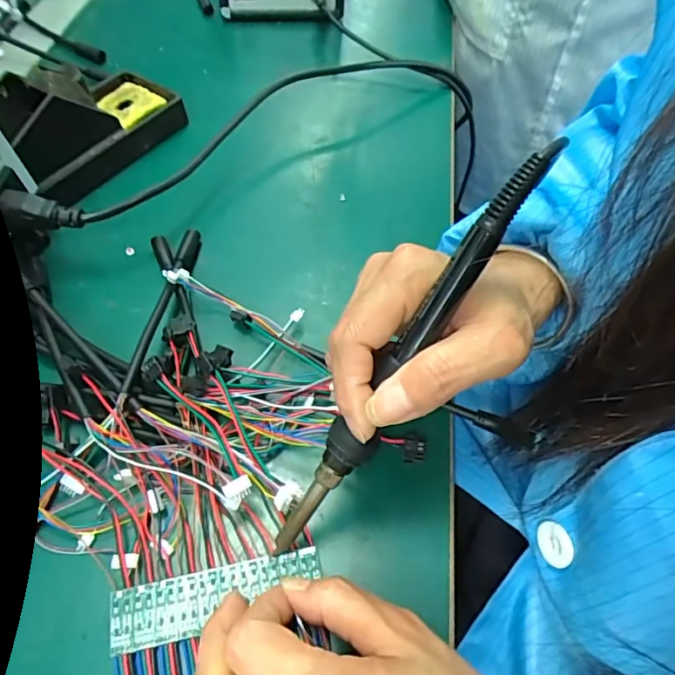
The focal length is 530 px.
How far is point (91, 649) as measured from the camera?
9.60 inches

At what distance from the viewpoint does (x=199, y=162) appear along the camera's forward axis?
389mm

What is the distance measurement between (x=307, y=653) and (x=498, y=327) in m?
0.14

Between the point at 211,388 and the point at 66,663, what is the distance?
13.6cm

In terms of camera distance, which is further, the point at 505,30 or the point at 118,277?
the point at 505,30

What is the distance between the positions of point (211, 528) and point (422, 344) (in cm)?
14.5

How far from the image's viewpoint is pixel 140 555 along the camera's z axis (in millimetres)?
257

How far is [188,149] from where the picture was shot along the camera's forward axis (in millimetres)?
458

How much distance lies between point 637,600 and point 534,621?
9.8 centimetres

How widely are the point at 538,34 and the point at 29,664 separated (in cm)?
58.3

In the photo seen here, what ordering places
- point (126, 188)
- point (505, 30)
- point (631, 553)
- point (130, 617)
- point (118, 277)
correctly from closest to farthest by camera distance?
point (631, 553) → point (130, 617) → point (118, 277) → point (126, 188) → point (505, 30)

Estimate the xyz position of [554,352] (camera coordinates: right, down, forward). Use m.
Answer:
(0.117, 0.008, 0.284)

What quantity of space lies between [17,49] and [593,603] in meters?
0.61

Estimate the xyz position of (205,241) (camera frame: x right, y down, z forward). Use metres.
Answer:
(-0.096, -0.070, 0.378)

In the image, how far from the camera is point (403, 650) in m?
0.20

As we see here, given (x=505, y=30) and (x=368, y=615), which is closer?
(x=368, y=615)

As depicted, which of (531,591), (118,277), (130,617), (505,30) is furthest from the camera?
(505,30)

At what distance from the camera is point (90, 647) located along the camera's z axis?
0.24m

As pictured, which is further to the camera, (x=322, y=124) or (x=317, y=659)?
(x=322, y=124)

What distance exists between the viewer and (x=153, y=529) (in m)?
0.26

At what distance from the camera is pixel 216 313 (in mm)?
340

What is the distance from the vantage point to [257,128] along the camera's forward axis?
0.42 meters

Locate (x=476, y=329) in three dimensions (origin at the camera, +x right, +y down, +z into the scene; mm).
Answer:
(55, -3, 208)
